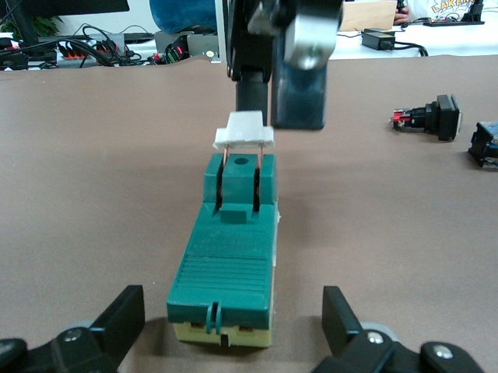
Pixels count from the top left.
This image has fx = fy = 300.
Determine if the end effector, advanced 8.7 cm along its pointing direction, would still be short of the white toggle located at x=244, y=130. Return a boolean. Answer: false
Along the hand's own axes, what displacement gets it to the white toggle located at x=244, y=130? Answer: right: 0.6 cm / up: 9.7 cm / forward: 4.1 cm
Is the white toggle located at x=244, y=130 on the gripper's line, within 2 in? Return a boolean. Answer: false
